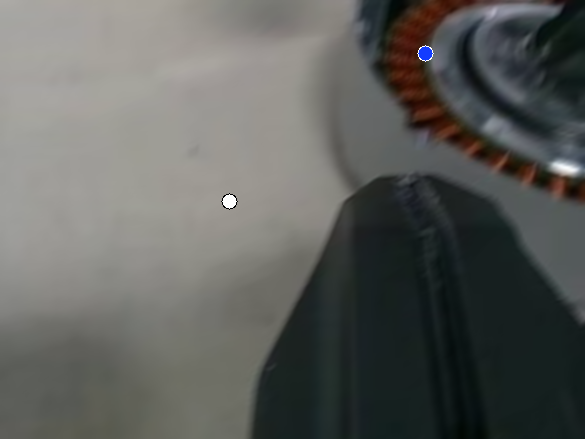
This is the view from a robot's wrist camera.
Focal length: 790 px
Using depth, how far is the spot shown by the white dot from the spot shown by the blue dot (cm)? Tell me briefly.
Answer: Around 5.1 centimeters, point to point.
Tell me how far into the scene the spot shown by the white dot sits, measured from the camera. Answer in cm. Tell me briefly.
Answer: I'd say 15.5 centimeters.
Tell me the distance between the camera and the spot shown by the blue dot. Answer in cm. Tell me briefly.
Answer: 16.2 centimeters.
